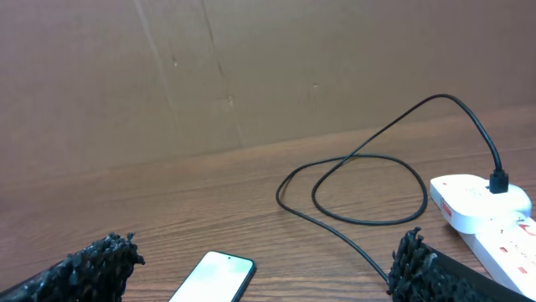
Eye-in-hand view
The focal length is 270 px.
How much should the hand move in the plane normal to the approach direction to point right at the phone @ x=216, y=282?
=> The in-plane displacement from the gripper axis to the phone @ x=216, y=282 amounts to 0.058 m to the left and 0.198 m down.
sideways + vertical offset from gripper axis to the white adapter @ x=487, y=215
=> The sideways and vertical offset from the gripper's axis to the white adapter @ x=487, y=215 is 0.212 m to the right and 0.093 m down.
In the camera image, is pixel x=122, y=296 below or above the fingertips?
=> In the camera image, pixel x=122, y=296 is below the fingertips.
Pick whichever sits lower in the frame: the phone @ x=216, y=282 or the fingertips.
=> In the frame, the phone @ x=216, y=282 appears lower than the fingertips.
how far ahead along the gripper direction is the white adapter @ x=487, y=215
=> The white adapter @ x=487, y=215: 0.139 m.
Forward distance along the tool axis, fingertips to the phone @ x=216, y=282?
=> Roughly 0.149 m.
